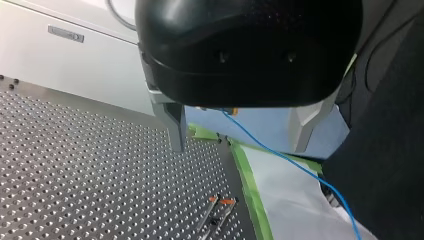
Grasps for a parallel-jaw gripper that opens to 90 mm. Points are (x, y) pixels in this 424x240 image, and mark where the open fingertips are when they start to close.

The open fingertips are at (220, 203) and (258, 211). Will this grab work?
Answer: No

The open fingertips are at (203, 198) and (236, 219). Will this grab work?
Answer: Yes

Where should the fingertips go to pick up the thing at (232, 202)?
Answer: [[205, 199], [232, 218]]

